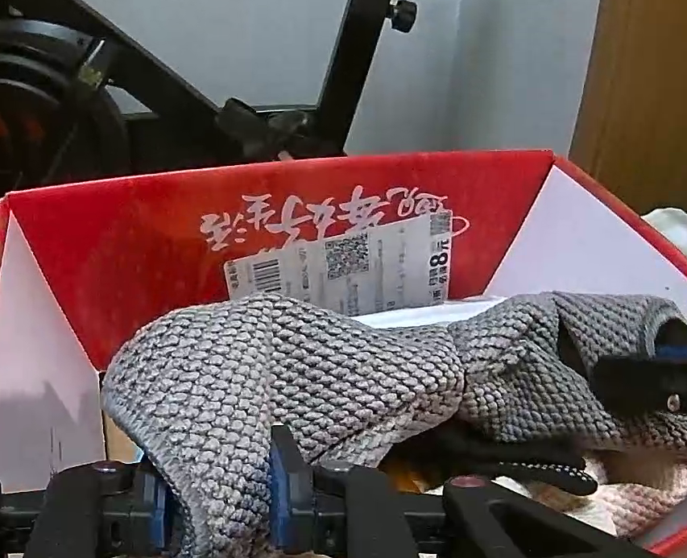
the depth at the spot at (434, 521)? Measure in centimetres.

9.5 cm

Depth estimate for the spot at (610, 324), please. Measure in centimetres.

20.6 cm

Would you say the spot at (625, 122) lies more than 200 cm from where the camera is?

no

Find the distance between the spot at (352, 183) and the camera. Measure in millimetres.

303 mm

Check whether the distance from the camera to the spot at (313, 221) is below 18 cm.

no

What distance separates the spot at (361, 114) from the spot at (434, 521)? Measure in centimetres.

125.4 cm

